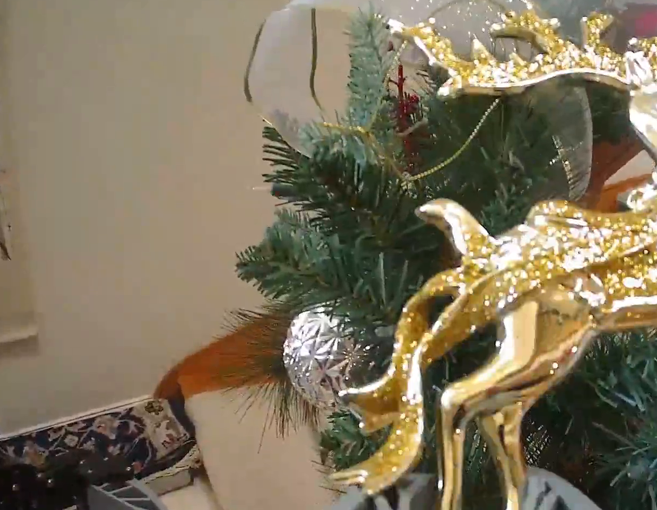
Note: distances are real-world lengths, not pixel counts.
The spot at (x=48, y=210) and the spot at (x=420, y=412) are 1.5 meters apart.
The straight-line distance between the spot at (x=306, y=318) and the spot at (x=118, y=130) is 1.3 meters.
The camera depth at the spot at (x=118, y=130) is 1.4 meters.
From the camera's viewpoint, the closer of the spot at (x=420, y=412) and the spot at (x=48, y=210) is the spot at (x=420, y=412).
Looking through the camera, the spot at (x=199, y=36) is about 1.4 meters away.
